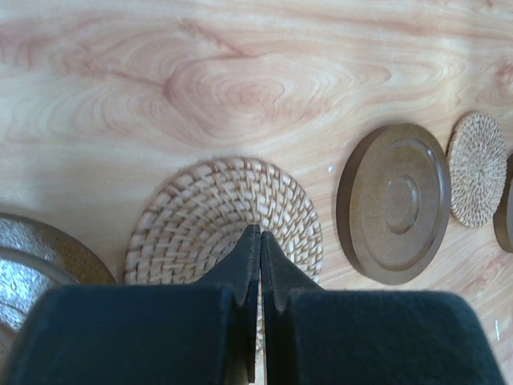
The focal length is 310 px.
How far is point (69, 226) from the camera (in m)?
0.121
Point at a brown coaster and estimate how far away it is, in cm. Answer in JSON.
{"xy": [394, 188], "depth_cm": 20.9}
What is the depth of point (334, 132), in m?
0.186
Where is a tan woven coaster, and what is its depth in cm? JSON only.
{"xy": [476, 154], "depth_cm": 26.4}
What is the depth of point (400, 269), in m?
0.215
